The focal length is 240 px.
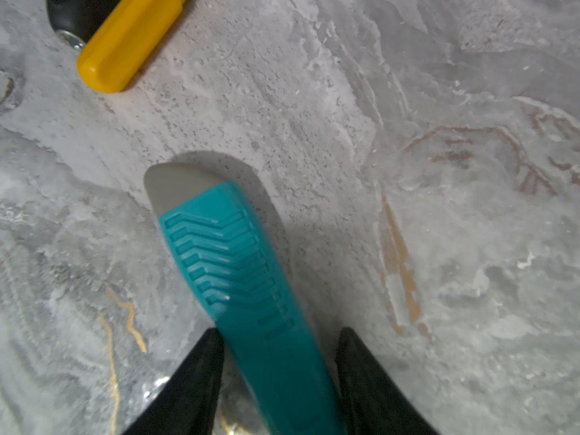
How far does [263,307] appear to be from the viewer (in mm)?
77

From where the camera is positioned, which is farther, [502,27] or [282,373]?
[502,27]

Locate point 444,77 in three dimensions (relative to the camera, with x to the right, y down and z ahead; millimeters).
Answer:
(64, -55, 102)

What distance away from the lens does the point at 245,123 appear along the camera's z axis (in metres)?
0.098

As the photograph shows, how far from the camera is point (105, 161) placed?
0.096 meters

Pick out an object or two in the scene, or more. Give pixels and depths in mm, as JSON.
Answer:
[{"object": "yellow-handled screwdriver", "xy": [127, 41], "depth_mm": 90}, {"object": "art knife", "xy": [239, 263], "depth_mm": 78}]

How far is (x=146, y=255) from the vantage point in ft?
0.307

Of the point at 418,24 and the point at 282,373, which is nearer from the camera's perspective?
the point at 282,373

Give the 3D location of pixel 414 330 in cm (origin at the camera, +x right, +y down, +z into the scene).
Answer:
(4.7, 4.0, 9.5)

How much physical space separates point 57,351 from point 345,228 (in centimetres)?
11.7

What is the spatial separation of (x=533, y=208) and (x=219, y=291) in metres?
0.123

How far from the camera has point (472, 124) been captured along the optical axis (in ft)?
0.332

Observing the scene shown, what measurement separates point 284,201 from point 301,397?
61mm

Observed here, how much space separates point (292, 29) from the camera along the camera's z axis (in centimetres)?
10.2

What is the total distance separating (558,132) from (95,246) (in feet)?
0.627

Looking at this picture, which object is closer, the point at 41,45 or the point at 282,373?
the point at 282,373

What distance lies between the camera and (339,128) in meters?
0.099

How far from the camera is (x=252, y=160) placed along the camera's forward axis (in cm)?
9.7
